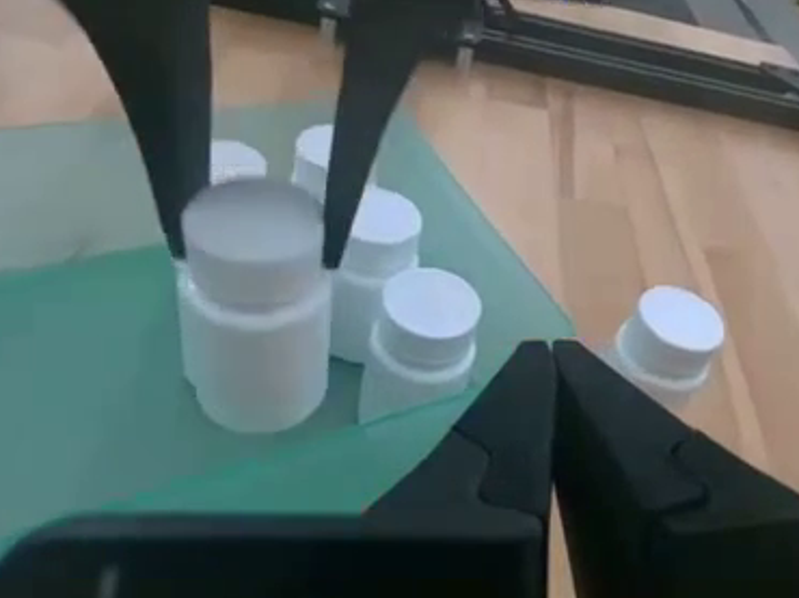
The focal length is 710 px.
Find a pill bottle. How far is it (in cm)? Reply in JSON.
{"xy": [253, 299], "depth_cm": 18.3}
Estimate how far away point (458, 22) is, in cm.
16.4
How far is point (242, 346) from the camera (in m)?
0.19
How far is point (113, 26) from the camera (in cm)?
16.2
